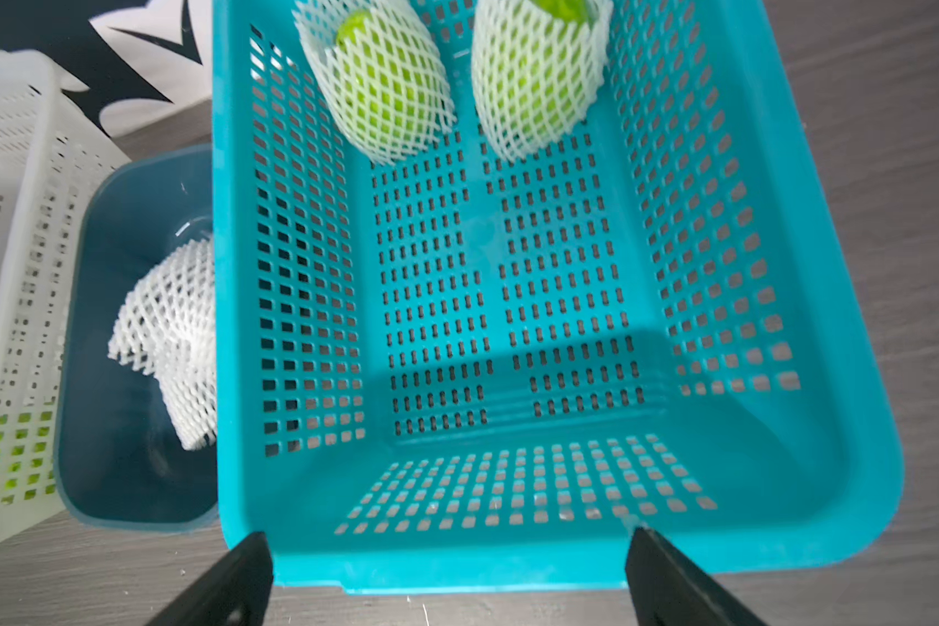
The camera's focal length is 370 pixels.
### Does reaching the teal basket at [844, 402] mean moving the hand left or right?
Right

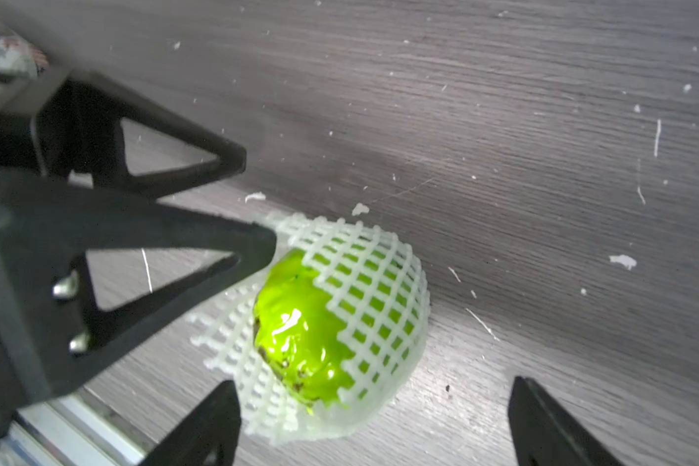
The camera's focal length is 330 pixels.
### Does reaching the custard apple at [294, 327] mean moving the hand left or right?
Left

